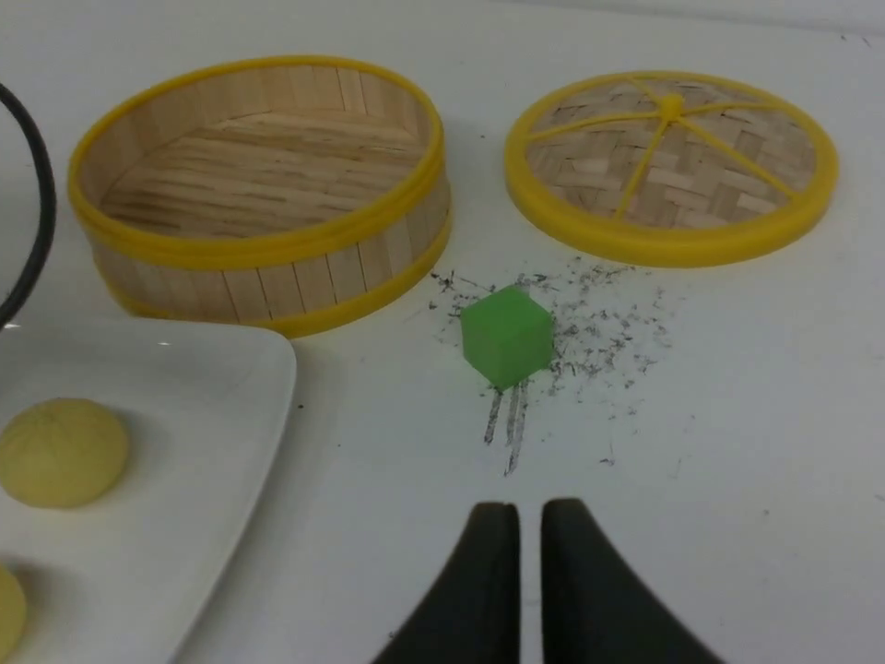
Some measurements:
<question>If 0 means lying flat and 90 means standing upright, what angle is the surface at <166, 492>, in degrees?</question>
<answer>2</answer>
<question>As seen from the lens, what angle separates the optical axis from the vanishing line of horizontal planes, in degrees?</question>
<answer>42</answer>
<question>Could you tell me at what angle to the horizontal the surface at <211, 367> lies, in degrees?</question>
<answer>27</answer>
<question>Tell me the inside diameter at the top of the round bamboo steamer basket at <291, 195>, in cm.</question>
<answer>21.1</answer>
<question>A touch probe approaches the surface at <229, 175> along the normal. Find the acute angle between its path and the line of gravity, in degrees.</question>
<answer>3</answer>
